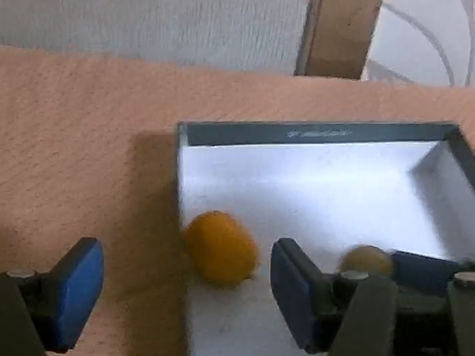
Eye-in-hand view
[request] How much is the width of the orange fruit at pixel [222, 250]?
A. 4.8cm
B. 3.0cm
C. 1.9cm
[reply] B
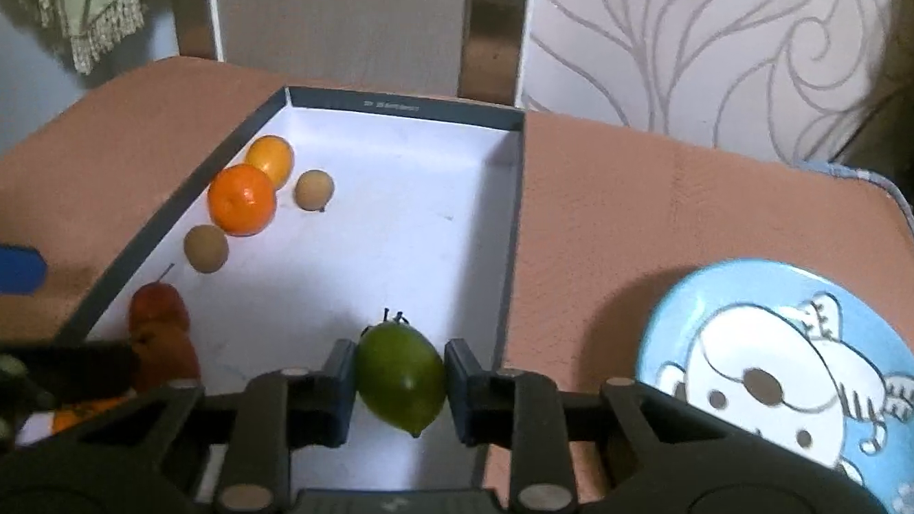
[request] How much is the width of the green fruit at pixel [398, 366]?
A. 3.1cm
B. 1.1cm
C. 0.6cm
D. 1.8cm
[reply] A
